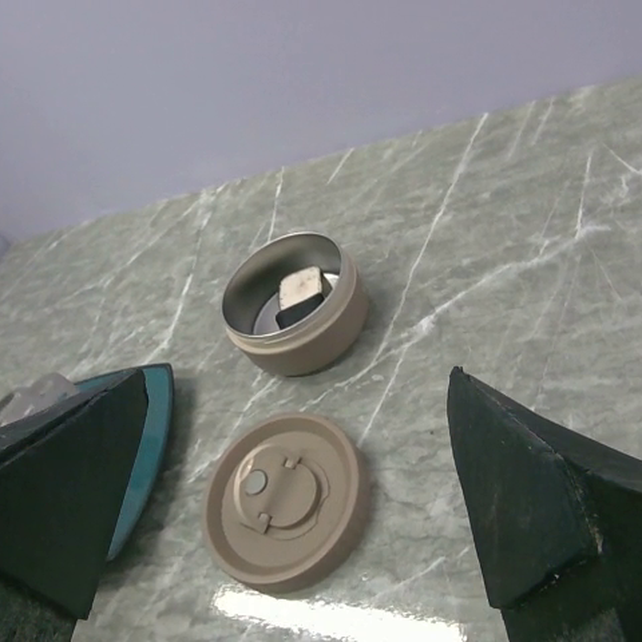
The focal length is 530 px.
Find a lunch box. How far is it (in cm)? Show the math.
Position in the image: (316, 341)
Opposite edges: (247, 355), (348, 253)
Span in the image = √((348 - 247)² + (355 - 253)²) = 144 px
True span ≈ 10.9 cm
Distance from the camera = focal length · true span / span in the image = 530 · 10.9 / 144 = 40.1 cm
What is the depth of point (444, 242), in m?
0.446
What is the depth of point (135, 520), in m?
0.372
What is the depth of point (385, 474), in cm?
33.7
